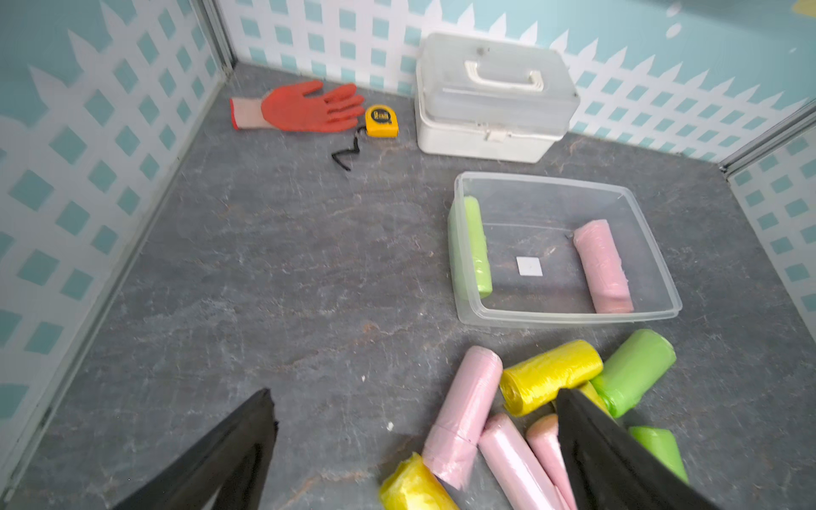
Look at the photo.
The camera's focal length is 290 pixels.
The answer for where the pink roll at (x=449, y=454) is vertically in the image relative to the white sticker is down.
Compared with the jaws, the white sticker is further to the right in the image.
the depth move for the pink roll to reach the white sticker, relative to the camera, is farther
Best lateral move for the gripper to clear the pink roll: left.
